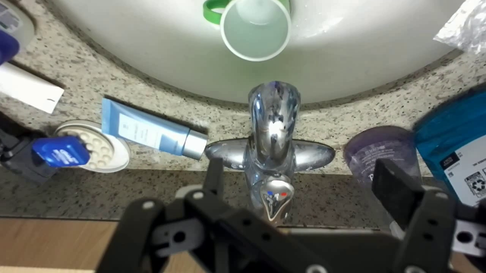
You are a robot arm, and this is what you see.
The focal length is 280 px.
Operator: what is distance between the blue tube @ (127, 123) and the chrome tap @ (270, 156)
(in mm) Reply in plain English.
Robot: 169mm or so.
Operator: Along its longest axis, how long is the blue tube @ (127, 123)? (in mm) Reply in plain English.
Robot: It measures roughly 119mm.
